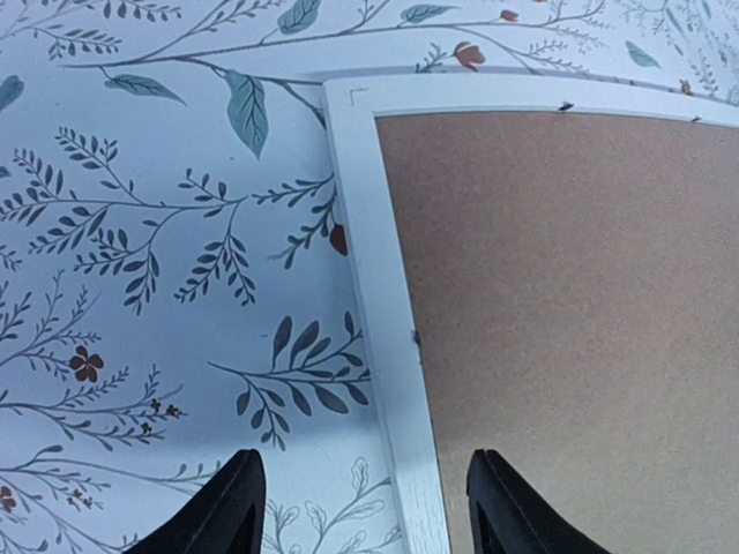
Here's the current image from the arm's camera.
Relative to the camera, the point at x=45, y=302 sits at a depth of 11.7cm.
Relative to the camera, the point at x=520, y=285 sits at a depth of 13.6cm.
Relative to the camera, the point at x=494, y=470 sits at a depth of 7.9cm.
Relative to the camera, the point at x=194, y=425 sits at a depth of 12.3cm.
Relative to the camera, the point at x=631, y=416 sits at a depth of 14.0cm.
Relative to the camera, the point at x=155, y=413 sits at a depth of 12.1cm.
